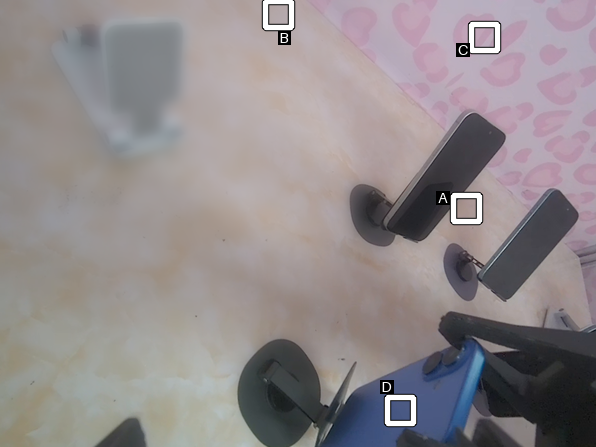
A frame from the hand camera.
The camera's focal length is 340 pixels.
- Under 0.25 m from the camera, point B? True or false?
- false
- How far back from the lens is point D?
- 0.193 m
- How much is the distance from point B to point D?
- 0.498 m
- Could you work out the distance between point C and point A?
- 0.262 m
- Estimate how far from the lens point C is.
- 0.571 m
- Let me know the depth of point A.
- 0.617 m
